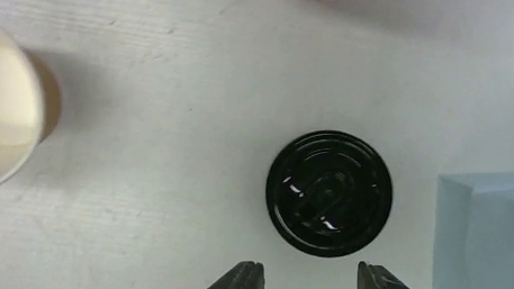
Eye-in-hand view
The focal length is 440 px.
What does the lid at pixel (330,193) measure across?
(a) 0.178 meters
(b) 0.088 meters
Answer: (b) 0.088 meters
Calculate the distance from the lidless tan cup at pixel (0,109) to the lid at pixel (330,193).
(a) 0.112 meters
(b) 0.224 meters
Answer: (b) 0.224 meters
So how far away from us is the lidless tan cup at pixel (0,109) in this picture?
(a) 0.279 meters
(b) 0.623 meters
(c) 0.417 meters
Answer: (a) 0.279 meters
